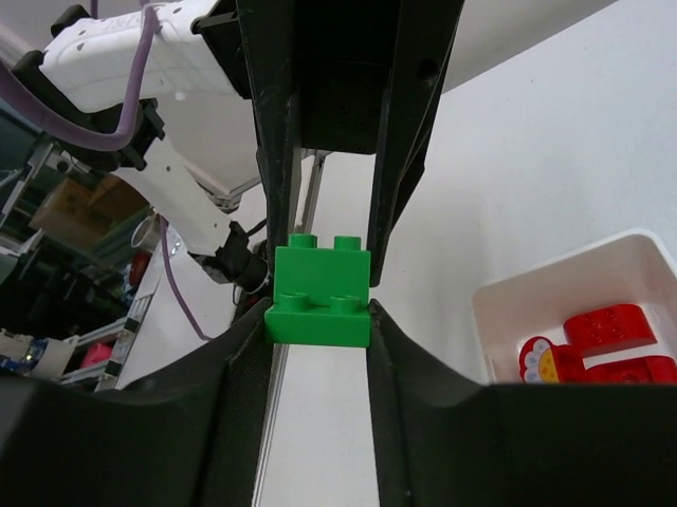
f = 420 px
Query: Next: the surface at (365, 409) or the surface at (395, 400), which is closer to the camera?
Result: the surface at (395, 400)
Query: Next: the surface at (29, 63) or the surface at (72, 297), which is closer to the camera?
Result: the surface at (29, 63)
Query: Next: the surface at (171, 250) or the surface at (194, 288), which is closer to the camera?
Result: the surface at (194, 288)
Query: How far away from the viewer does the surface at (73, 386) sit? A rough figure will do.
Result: 102 cm
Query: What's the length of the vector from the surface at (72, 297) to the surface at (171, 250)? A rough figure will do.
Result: 148 cm
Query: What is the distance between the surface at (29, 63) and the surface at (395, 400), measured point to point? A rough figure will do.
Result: 42 cm
